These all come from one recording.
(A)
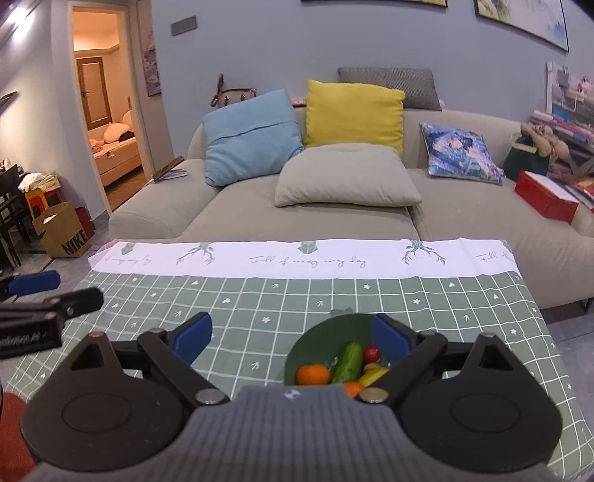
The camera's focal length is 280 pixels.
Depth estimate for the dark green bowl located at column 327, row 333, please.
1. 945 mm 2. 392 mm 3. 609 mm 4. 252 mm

2

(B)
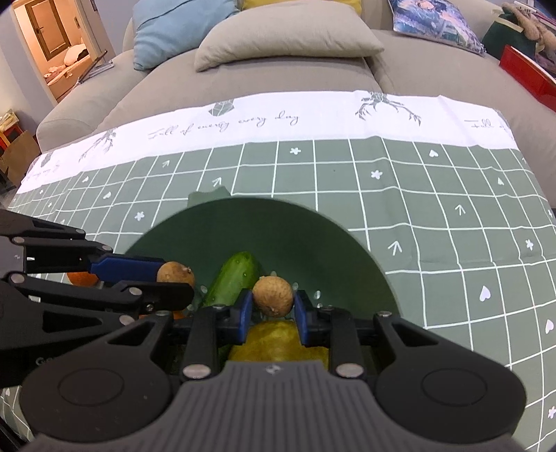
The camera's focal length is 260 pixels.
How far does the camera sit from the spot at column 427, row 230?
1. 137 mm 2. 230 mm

2

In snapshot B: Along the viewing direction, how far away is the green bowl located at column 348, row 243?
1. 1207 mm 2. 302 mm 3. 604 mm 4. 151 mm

4

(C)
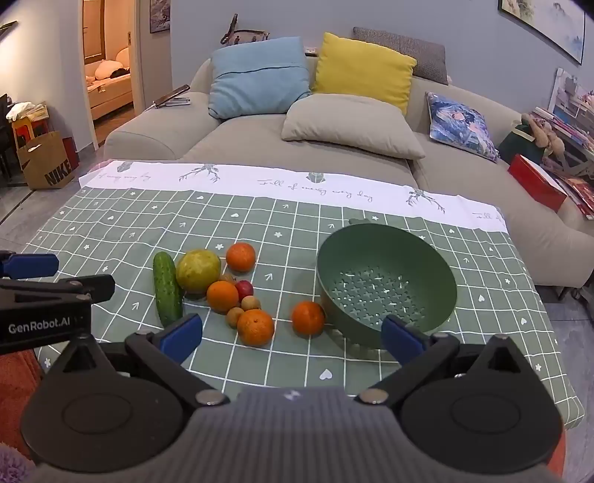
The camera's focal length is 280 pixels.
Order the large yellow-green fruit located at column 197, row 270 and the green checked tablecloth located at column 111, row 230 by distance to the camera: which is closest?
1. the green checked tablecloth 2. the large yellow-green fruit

2

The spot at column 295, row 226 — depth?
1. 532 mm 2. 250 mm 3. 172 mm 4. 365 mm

1

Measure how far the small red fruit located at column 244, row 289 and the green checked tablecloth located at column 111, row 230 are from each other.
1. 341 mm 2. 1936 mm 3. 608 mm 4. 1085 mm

1

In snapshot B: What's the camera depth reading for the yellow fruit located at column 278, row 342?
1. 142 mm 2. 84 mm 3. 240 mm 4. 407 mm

1

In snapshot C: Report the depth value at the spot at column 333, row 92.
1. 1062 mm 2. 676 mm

1

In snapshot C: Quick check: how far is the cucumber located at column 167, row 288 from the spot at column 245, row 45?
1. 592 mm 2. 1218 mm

2

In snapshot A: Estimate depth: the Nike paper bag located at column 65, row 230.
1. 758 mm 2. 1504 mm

2

